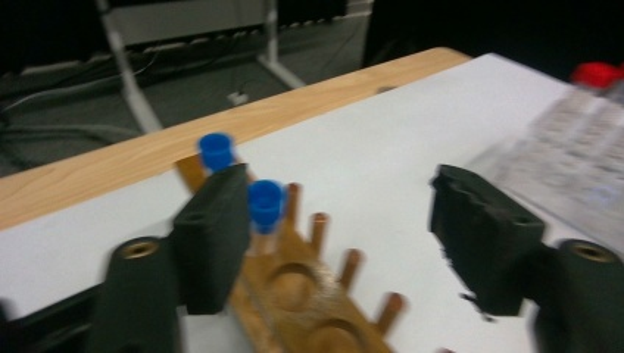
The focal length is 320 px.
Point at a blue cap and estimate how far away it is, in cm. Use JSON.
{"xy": [215, 143], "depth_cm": 14.6}
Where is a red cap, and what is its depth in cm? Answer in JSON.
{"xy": [596, 74], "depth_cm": 23.5}
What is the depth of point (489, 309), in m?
0.07
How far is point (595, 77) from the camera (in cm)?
23.6
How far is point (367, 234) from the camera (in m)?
0.27
